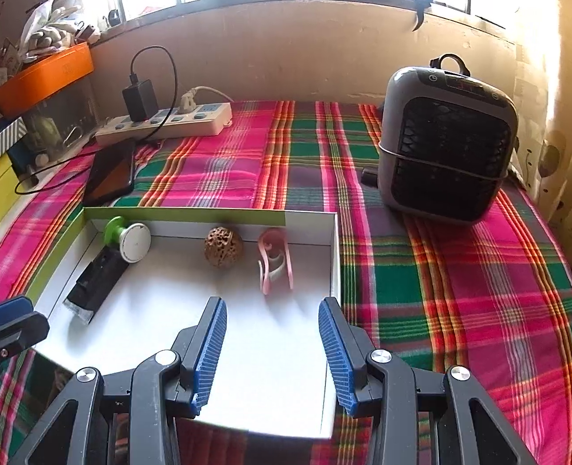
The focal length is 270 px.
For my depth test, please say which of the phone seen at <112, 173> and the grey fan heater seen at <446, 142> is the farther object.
The phone.
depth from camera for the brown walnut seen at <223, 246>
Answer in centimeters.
19.2 cm.
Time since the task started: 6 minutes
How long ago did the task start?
6 minutes ago
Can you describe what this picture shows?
A gripper reaches over a shallow open tray holding a few small items, on a table that also has a phone, a power strip and a grey appliance.
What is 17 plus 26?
43
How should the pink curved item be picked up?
Gently, with a light grip
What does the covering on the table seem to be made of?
It seems to be made of woven fabric.
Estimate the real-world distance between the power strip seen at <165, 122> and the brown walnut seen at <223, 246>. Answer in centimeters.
29.5 cm.
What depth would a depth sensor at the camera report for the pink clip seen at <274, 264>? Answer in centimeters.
19.3 cm.
